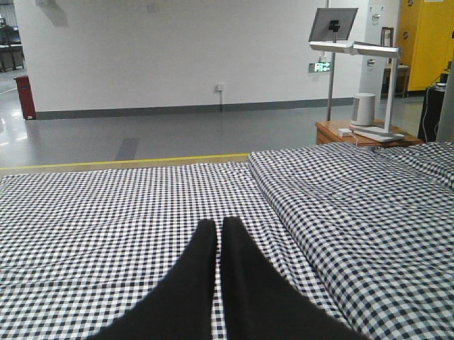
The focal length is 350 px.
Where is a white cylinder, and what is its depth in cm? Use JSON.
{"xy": [363, 116], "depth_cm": 197.3}
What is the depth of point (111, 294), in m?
0.78
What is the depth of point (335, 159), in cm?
131.0
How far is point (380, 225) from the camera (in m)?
0.87
